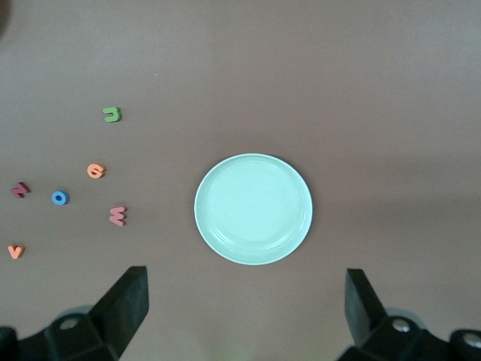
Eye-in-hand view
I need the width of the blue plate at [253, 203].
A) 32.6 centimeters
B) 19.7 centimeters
B
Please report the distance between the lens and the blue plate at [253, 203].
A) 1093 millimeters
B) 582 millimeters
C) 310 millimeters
B
